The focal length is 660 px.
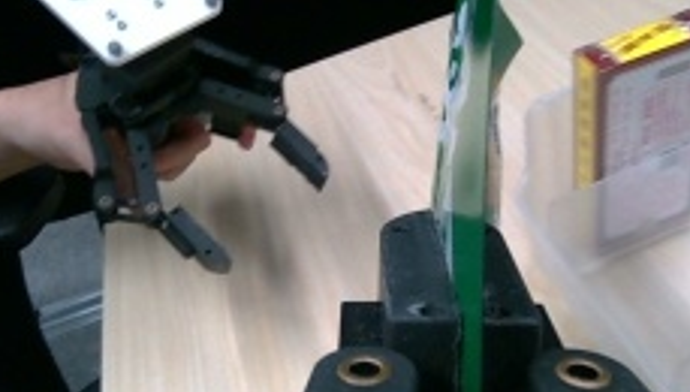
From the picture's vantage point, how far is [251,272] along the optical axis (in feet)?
1.383

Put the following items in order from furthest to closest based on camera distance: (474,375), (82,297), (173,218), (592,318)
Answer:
(82,297)
(173,218)
(592,318)
(474,375)

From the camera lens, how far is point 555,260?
307 millimetres

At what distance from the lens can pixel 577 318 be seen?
0.331 meters

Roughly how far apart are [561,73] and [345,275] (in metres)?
0.241

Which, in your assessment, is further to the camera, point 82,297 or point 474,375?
point 82,297

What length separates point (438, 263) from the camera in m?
0.090

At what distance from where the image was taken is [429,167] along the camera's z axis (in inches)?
17.89

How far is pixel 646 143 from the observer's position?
0.311 meters

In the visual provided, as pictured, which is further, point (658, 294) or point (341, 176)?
point (341, 176)

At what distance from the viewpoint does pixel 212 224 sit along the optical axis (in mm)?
468

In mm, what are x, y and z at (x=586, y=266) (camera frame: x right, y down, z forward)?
(132, 39, 351)

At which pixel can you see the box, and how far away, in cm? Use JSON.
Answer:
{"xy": [646, 125], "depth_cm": 30.4}

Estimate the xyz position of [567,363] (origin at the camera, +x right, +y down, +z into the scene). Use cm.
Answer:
(2.4, 1.8, 7.0)

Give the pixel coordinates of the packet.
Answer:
(471, 110)

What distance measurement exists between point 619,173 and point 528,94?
184 millimetres

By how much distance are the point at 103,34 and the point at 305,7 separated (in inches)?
20.91

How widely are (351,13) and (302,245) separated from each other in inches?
18.58

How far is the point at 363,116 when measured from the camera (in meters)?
0.522
